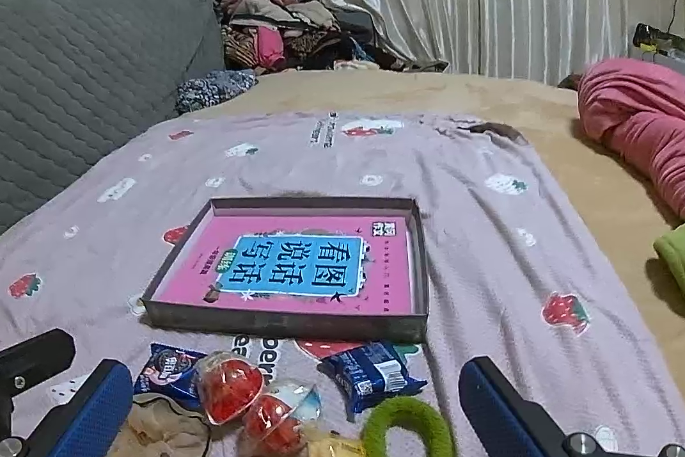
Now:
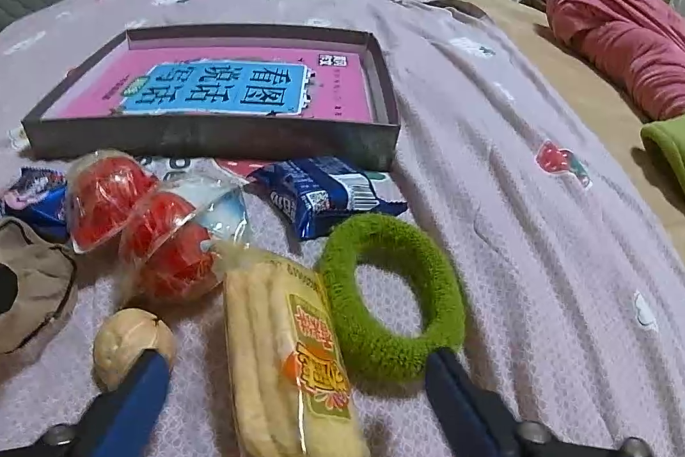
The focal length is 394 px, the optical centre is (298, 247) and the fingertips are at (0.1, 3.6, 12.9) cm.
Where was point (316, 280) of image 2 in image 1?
[359, 446]
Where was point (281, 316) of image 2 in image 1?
out of view
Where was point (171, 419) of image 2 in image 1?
out of view
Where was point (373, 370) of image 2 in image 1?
out of view
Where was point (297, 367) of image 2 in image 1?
out of view
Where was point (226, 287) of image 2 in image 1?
[307, 452]
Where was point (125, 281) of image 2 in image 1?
[246, 444]
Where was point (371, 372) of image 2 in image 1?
out of view
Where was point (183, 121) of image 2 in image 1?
[271, 312]
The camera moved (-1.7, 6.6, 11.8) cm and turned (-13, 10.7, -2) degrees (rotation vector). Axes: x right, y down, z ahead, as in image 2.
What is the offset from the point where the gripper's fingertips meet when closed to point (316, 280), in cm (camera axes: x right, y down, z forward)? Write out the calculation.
Match in image 1: (359, 446)
Lens distortion: too large to triangulate
Depth ≈ 15.6 cm
Right of the camera = (x - centre x) · depth / focal length = (316 - 298) · 15.6 / 394 = 0.7 cm
Down from the camera = (y - centre y) · depth / focal length = (280 - 247) · 15.6 / 394 = 1.3 cm
From the fingertips = (right, down, depth) - fingertips = (0.7, 1.3, 15.6) - (0.1, 3.6, 12.9) = (0.6, -2.3, 2.7) cm
Between the fingers? no
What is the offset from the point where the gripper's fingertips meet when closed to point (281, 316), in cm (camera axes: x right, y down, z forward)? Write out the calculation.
Match in image 1: out of view, so can't triangulate
Depth ≈ 12.7 cm
Right of the camera = (x - centre x) · depth / focal length = (281 - 298) · 12.7 / 394 = -0.5 cm
Down from the camera = (y - centre y) · depth / focal length = (316 - 247) · 12.7 / 394 = 2.2 cm
From the fingertips = (right, down, depth) - fingertips = (-0.5, 2.2, 12.7) - (0.1, 3.6, 12.9) = (-0.6, -1.4, -0.2) cm
Between the fingers? maybe
